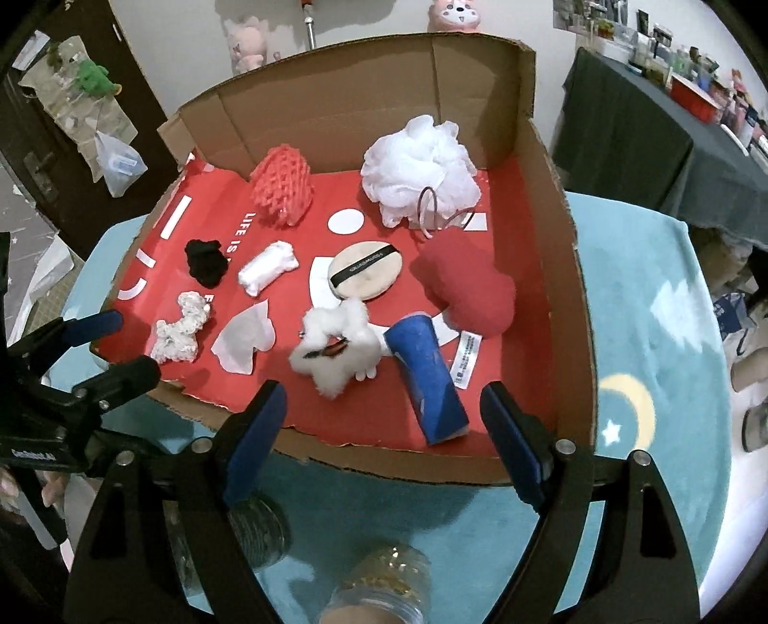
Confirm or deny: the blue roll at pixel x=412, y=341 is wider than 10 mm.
Yep.
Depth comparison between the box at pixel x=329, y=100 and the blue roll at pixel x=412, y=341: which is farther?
The box.
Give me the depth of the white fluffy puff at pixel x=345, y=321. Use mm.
About 184 mm.
